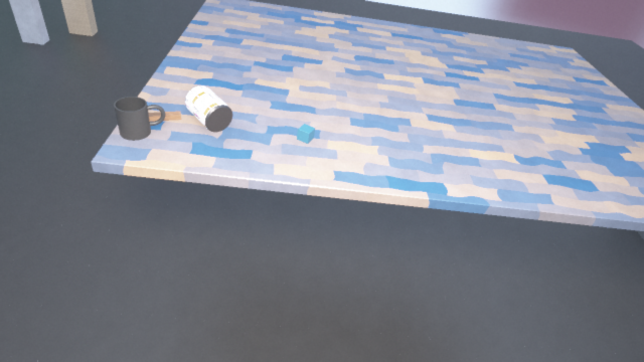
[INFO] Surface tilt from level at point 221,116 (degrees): 90
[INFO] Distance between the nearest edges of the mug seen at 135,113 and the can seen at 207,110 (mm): 65
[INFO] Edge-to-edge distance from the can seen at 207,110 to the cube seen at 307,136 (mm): 163
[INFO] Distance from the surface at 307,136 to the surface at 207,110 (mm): 243
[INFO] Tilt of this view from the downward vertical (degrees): 50
